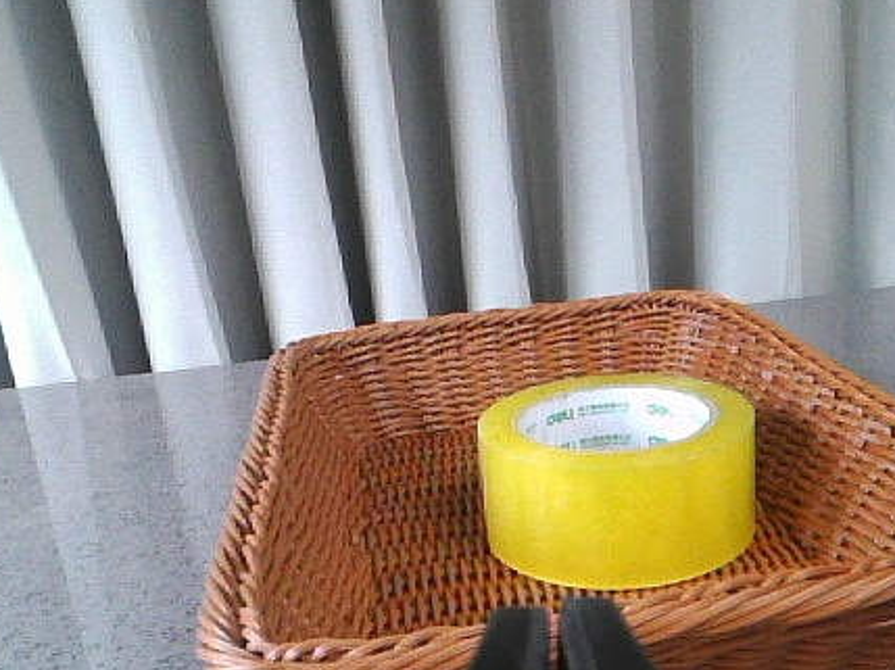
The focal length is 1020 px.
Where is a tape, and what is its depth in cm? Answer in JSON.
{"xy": [616, 483], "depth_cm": 35.5}
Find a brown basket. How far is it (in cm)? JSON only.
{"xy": [318, 648], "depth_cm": 23.8}
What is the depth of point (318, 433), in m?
0.466
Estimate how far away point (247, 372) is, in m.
0.711
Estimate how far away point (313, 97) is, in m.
0.714
